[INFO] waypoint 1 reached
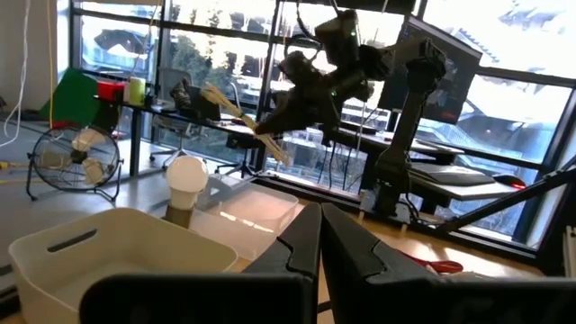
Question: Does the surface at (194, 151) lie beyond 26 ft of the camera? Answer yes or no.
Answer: No

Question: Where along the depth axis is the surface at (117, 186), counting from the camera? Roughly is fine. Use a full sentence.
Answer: The estimated depth of the surface at (117, 186) from the camera is 8 ft.

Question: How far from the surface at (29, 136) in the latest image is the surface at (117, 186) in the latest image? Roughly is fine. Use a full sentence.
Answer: Taking depth into account, the surface at (117, 186) in the latest image and the surface at (29, 136) in the latest image are 6 ft apart.

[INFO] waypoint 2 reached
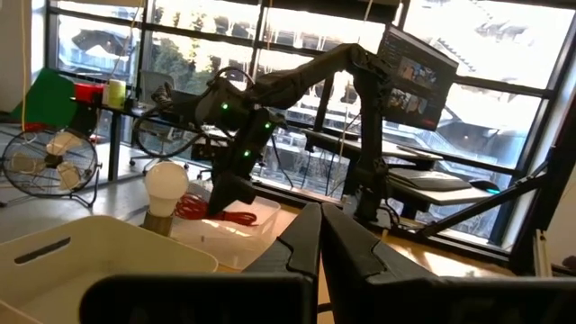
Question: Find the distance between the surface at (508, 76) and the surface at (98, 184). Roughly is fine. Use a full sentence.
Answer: The surface at (508, 76) and the surface at (98, 184) are 13 ft apart.

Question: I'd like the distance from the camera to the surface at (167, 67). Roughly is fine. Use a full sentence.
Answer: In camera coordinates, the surface at (167, 67) has a depth of 12 ft.

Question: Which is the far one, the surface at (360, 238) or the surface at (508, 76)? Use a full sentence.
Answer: Between the surface at (360, 238) and the surface at (508, 76), the more distant from the lens is the surface at (508, 76).

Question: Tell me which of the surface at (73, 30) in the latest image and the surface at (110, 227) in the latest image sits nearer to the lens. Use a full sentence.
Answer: Of the surface at (73, 30) in the latest image and the surface at (110, 227) in the latest image, the lower depth value goes to the surface at (110, 227) in the latest image.

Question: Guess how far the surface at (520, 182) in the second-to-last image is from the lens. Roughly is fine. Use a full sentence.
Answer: The surface at (520, 182) in the second-to-last image has a depth from the camera of 4 ft.

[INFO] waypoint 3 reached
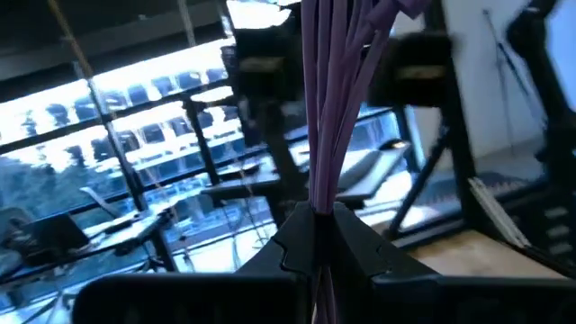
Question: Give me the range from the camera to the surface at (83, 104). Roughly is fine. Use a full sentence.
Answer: The range from the camera to the surface at (83, 104) is 10 ft.

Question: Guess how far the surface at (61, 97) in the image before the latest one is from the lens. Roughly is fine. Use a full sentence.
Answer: Along the camera's viewing axis, the surface at (61, 97) in the image before the latest one is 10 ft out.

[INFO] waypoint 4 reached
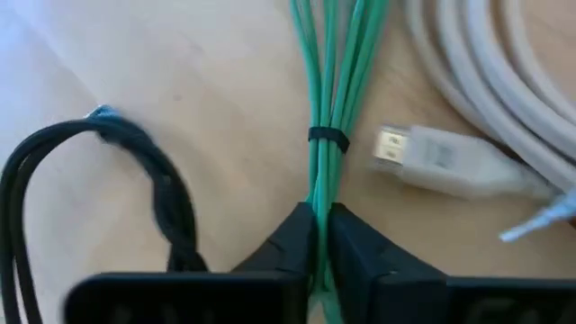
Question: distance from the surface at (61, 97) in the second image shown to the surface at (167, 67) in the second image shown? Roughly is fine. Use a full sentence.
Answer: As the crow flies, the surface at (61, 97) in the second image shown to the surface at (167, 67) in the second image shown is 4 ft.

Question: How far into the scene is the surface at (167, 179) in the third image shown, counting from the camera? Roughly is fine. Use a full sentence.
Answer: The surface at (167, 179) in the third image shown appears at a camera distance of 10 ft.

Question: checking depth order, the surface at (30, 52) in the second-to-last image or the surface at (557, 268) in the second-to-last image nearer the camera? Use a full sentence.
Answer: In the depth comparison of the surface at (30, 52) in the second-to-last image and the surface at (557, 268) in the second-to-last image, the closer one is the surface at (557, 268) in the second-to-last image.

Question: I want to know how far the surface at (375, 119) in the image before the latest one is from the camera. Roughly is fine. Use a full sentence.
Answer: The image puts the surface at (375, 119) in the image before the latest one at a depth of 11 ft.

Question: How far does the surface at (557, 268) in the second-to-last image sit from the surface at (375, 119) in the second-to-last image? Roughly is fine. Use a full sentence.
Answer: Taking depth into account, the surface at (375, 119) in the second-to-last image and the surface at (557, 268) in the second-to-last image are 10 ft apart.

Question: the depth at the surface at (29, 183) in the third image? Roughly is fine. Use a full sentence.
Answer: Looking through the camera, the surface at (29, 183) in the third image is about 10 ft away.

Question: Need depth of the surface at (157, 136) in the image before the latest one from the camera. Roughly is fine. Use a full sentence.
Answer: The surface at (157, 136) in the image before the latest one appears at a camera distance of 10 ft.

